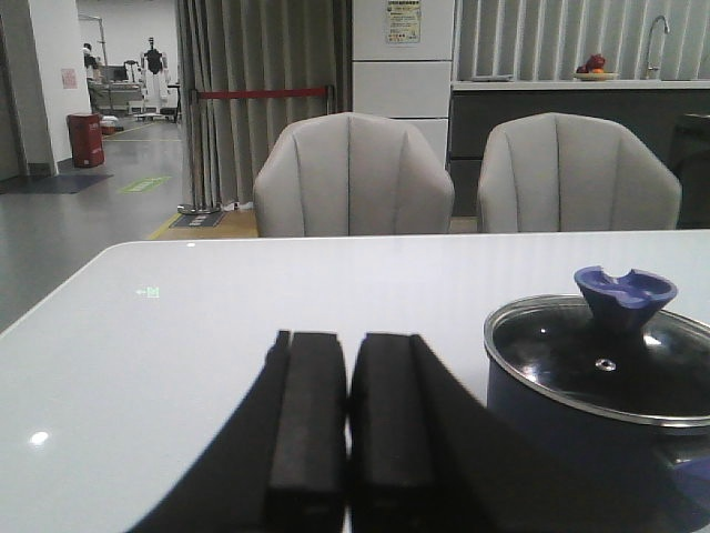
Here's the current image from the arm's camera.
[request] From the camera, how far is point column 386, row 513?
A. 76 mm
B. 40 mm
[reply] A
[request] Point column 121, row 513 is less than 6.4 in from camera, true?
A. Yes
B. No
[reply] B
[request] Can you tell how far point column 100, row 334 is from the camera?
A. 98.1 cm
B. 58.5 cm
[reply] B
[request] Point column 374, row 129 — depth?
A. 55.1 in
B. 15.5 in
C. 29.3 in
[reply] A
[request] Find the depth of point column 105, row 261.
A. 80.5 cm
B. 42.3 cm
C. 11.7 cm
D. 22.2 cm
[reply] A
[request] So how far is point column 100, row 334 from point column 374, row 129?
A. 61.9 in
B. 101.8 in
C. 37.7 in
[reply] C
